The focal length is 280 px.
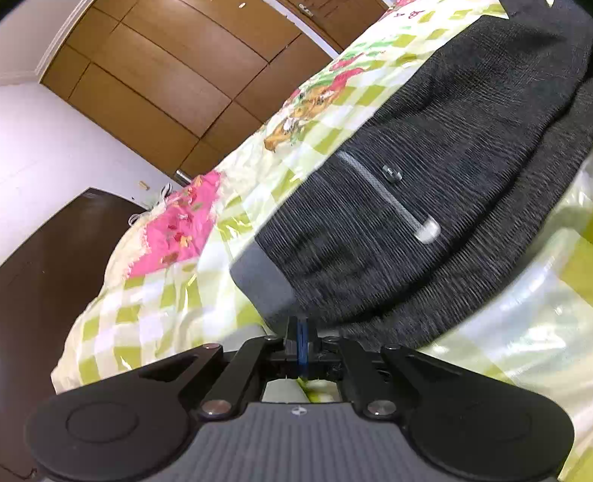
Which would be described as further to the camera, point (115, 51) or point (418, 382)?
point (115, 51)

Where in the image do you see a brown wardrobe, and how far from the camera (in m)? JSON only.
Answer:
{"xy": [165, 71], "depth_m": 1.735}

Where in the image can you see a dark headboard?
[39,260]

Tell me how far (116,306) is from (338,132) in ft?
1.776

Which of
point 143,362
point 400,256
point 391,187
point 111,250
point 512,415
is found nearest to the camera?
point 512,415

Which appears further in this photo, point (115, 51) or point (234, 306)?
point (115, 51)

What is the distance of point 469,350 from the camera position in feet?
0.362

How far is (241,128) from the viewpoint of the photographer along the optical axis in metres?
2.070

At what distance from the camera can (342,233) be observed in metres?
0.200

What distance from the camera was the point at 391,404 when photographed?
0.191 ft

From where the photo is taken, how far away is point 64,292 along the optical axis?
0.663 metres

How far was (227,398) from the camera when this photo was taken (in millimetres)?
61

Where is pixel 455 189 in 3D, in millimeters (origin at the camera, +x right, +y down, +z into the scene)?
(104, -35, 162)

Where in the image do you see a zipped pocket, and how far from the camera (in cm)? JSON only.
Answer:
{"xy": [379, 185], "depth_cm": 20.2}

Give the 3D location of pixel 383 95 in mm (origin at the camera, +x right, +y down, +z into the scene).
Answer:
(131, -225, 377)

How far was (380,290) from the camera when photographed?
6.49 inches

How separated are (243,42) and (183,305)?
216.0cm

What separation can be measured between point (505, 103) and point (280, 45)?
2.211 meters

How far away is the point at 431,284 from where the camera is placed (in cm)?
14.6

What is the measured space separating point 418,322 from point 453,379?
0.251ft
